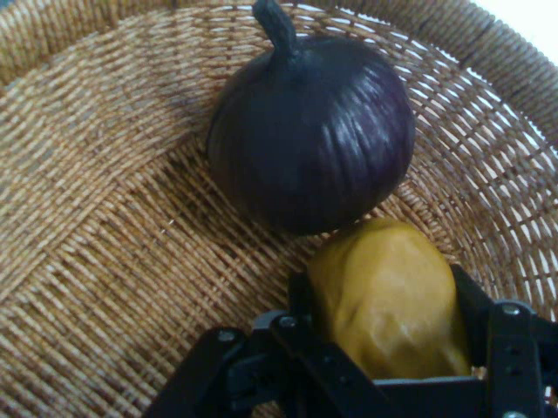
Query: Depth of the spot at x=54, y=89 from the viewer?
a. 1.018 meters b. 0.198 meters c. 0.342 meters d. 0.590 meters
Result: b. 0.198 meters
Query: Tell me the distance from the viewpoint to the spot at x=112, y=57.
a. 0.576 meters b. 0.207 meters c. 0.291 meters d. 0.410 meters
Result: b. 0.207 meters
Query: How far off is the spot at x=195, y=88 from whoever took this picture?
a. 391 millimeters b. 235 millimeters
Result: b. 235 millimeters
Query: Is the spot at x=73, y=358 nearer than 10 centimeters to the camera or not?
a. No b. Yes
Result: a. No
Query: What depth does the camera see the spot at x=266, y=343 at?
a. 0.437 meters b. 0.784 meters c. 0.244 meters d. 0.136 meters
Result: d. 0.136 meters
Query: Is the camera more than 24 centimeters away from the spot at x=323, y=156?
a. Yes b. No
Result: b. No
